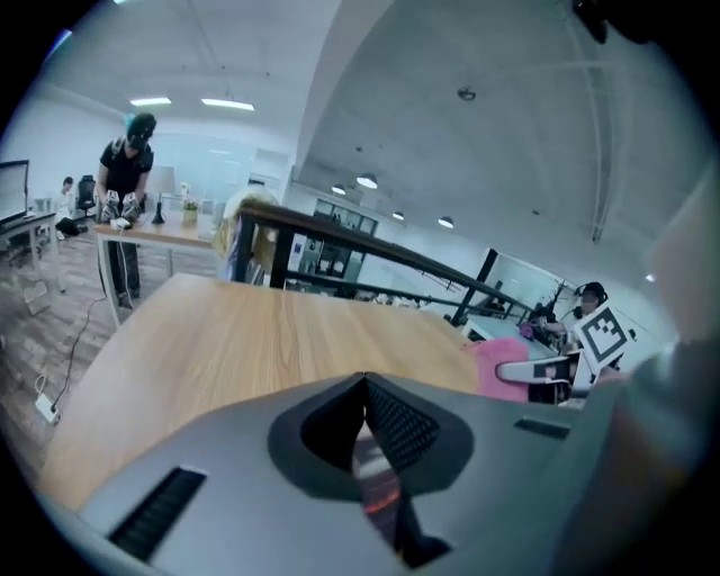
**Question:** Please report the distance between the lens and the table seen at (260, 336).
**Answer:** 33.3 cm

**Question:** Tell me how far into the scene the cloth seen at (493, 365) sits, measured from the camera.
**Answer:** 20.3 cm

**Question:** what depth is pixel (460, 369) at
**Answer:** 47.2 cm

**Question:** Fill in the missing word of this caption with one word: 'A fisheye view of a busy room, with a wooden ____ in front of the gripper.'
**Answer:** Table

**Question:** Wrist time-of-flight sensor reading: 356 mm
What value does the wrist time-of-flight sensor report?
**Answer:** 356 mm

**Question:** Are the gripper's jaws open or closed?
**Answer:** The gripper's jaws look closed, with their tips meeting.

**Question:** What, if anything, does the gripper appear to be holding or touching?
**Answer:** Nothing that can be seen

